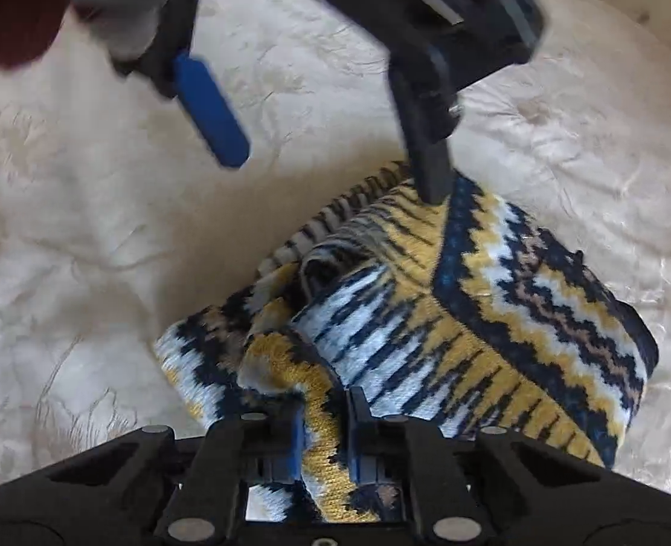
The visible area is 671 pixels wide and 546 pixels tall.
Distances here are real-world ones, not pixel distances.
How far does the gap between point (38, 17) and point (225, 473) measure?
10.5cm

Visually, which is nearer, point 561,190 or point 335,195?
point 335,195

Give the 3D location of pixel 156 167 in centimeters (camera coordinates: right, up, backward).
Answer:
(-10.9, 6.5, -25.5)

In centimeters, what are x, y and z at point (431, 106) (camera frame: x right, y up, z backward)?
(2.5, 4.4, -11.2)

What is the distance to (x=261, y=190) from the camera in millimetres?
268

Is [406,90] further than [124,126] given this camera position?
No

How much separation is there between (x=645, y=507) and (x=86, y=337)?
0.216 metres

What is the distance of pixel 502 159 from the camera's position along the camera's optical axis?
14.43 inches

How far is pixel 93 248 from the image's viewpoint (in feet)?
0.705

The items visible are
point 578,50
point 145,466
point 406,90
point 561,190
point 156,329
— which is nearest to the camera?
point 145,466

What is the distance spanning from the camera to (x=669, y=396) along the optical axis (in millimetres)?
267

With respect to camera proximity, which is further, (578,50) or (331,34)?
(578,50)

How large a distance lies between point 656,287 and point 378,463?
1.248 ft

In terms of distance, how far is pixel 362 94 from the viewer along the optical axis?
0.361 m

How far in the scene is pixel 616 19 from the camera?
0.982m

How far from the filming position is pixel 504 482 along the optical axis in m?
0.068

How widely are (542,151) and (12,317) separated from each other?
451 millimetres

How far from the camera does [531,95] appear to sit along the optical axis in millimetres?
492

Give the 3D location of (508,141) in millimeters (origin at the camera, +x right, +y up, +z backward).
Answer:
(162, 124, -389)

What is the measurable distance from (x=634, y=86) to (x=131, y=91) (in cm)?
97.8

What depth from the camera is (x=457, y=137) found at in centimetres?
36.3

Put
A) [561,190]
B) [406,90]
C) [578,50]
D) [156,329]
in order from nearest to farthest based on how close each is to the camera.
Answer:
[406,90] → [156,329] → [561,190] → [578,50]

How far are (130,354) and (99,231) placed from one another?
77mm
